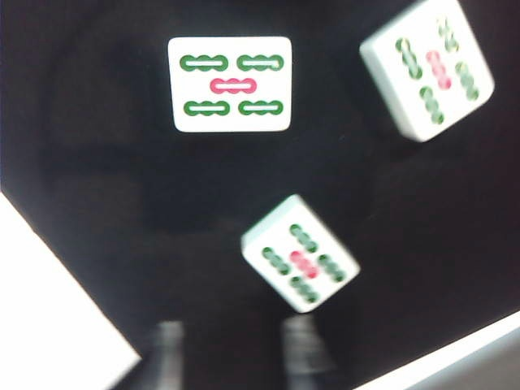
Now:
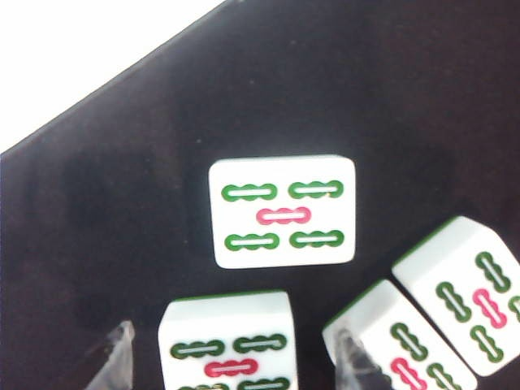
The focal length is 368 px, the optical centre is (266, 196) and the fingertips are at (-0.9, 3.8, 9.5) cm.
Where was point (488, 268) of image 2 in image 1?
[442, 28]
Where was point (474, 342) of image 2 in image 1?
[421, 101]
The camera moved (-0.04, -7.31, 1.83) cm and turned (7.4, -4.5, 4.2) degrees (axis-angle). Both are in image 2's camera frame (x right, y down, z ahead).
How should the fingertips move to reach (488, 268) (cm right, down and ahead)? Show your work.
In image 1: (442, 28)
Lens distortion: small
Without the rotation = (442, 28) rotated by (-7.4, 4.5, -4.2) degrees = (458, 64)
Parallax in y = 64 − 268 = -204 px
Pixels from centre = 64 − 196 = -132 px
Depth = (focal length × move down − pixels from centre × move ahead) ÷ parallax = (368 × (-7.31) − (-132) × 1.83) ÷ (-204) = (-2690.08 − (-241.56)) ÷ (-204) = -2448.52 ÷ (-204) = 12.0 cm
Right of the camera = (x − centre x) × depth ÷ focal length = (488 − 266) × 12.0 ÷ 368 = 7.2 cm
Down from the camera = (y − centre y) × depth ÷ focal length = (268 − 196) × 12.0 ÷ 368 = 2.3 cm
From the fingertips = (right, down, depth) − fingertips = (7.2, 2.3, 12.0) − (-0.9, 3.8, 9.5) = (8.1, -1.5, 2.5) cm
Is that point where the fingertips would close? no
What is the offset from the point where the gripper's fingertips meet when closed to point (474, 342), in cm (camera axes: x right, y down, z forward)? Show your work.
In image 1: (421, 101)
Lens distortion: small
Without the rotation = (421, 101) rotated by (-7.4, 4.5, -4.2) degrees = (446, 136)
Parallax in y = 136 − 342 = -206 px
Pixels from centre = 136 − 196 = -60 px
Depth = (focal length × move down − pixels from centre × move ahead) ÷ parallax = (368 × (-7.31) − (-60) × 1.83) ÷ (-206) = (-2690.08 − (-109.8)) ÷ (-206) = -2580.28 ÷ (-206) = 12.5 cm
Right of the camera = (x − centre x) × depth ÷ focal length = (474 − 266) × 12.5 ÷ 368 = 7.1 cm
Down from the camera = (y − centre y) × depth ÷ focal length = (342 − 196) × 12.5 ÷ 368 = 5.0 cm
From the fingertips = (right, down, depth) − fingertips = (7.1, 5.0, 12.5) − (-0.9, 3.8, 9.5) = (8.0, 1.2, 3.0) cm
Is that point where the fingertips would close? no
